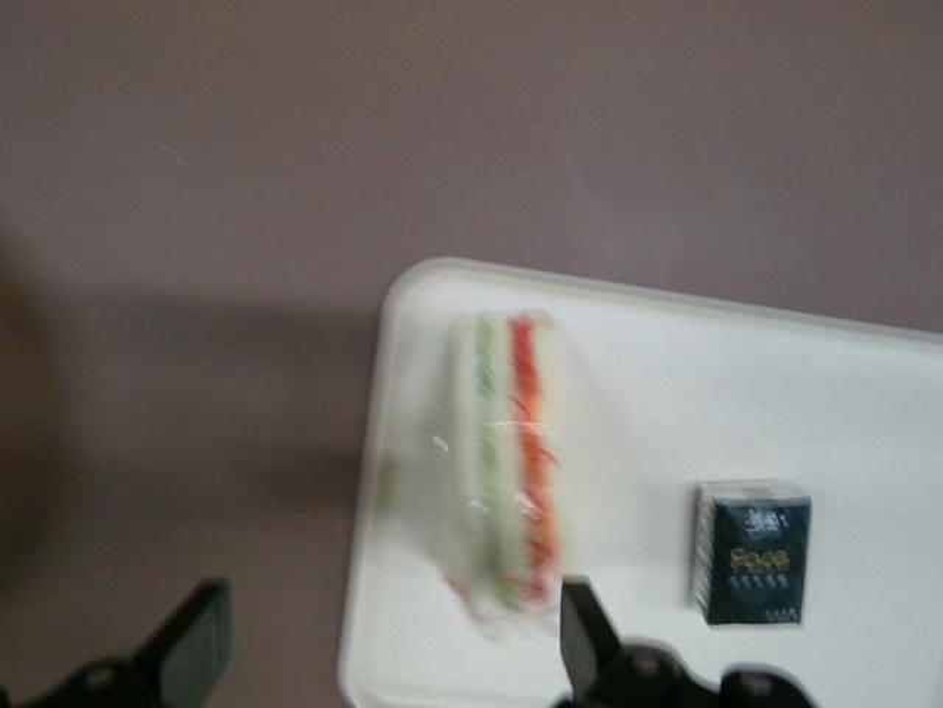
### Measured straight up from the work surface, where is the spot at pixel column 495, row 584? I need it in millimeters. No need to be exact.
88 mm

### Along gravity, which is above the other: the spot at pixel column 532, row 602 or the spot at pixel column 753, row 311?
the spot at pixel column 532, row 602

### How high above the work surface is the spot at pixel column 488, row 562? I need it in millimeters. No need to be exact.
83 mm

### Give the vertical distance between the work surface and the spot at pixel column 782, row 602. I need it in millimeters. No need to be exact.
31 mm

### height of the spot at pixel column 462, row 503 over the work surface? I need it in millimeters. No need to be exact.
69 mm

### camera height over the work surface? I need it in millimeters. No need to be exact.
309 mm

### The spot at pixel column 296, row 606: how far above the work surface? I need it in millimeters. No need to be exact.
0 mm

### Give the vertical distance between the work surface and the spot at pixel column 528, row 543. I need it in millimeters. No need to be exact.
85 mm

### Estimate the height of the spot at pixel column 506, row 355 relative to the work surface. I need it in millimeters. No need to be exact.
36 mm

